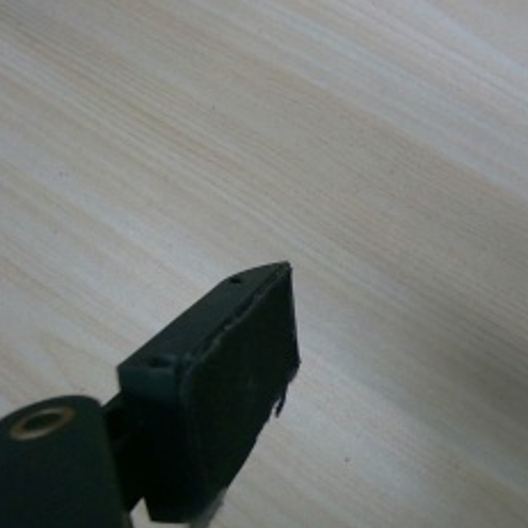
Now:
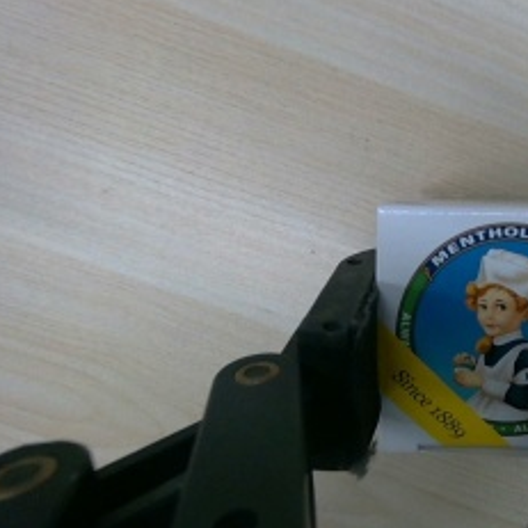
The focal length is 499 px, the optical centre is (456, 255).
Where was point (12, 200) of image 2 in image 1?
[410, 381]
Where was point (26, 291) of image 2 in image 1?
[392, 475]
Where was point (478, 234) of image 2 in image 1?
out of view
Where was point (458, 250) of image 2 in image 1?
out of view
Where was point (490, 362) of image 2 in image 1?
out of view
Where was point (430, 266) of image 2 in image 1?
out of view
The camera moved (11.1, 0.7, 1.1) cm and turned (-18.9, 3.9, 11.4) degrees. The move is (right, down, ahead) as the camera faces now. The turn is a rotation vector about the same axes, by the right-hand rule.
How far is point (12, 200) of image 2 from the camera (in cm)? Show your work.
In image 1: (410, 381)
Lens distortion: small
With the camera's turn undone = (410, 381) rotated by (18.9, -3.9, -11.4) degrees = (386, 225)
Disparity in x = 386 − 12 = 374 px
Pixels from centre = 386 − 456 = -70 px
Depth = (focal length × move right − pixels from centre × move ahead) / disparity = (499 × 11.1 − (-70) × 1.1) / 374 = (5538.9 − (-77)) / 374 = 5615.9 / 374 = 15.0 cm
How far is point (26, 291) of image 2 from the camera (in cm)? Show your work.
In image 1: (392, 475)
Lens distortion: small
With the camera's turn undone = (392, 475) rotated by (18.9, -3.9, -11.4) degrees = (390, 310)
Disparity in x = 390 − 26 = 364 px
Pixels from centre = 390 − 456 = -66 px
Depth = (focal length × move right − pixels from centre × move ahead) / disparity = (499 × 11.1 − (-66) × 1.1) / 364 = (5538.9 − (-72.6)) / 364 = 5611.5 / 364 = 15.4 cm
